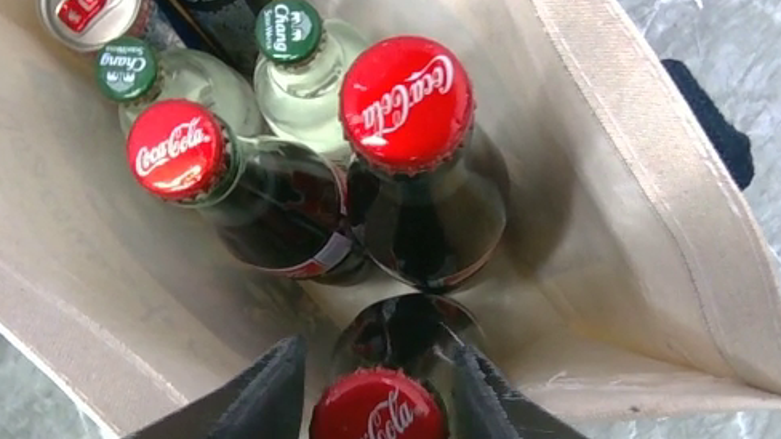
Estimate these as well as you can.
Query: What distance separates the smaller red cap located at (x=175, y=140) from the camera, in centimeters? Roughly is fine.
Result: 17 centimeters
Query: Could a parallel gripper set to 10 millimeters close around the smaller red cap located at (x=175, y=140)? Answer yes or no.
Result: no
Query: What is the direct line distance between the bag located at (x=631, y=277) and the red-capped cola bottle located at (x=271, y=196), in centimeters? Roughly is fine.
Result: 13 centimeters
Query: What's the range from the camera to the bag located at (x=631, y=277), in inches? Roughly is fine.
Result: 8 inches
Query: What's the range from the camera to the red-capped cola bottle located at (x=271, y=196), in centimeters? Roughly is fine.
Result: 22 centimeters
